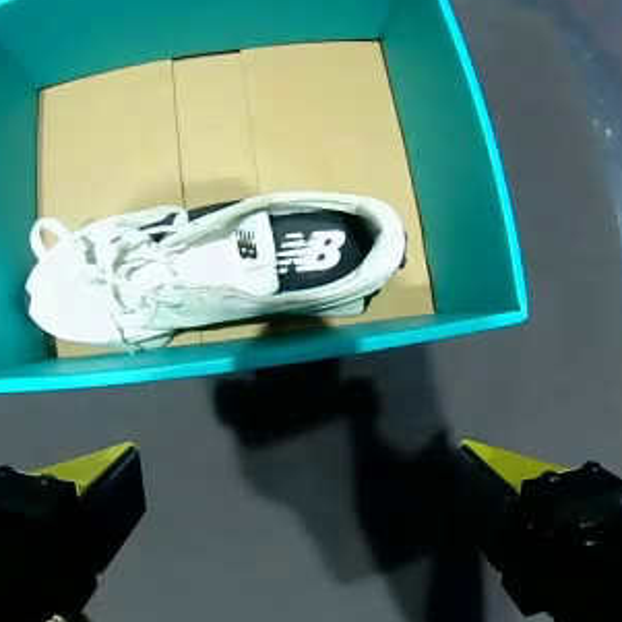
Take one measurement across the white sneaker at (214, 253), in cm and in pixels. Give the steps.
Physical span ≈ 7.2 cm
Opposite edges: (209, 209), (222, 320)
Span in pixels = √((222 − 209)² + (320 − 209)²) = 112 px
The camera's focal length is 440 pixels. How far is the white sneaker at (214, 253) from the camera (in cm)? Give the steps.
Distance from the camera = focal length × physical span / span in pixels = 440 × 7.2 / 112 = 28.3 cm
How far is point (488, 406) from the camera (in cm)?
39.3
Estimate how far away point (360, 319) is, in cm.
38.0
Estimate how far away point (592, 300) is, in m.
0.416
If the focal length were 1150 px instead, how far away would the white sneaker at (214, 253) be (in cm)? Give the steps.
Distance from the camera = focal length × physical span / span in pixels = 1150 × 7.2 / 112 = 73.9 cm
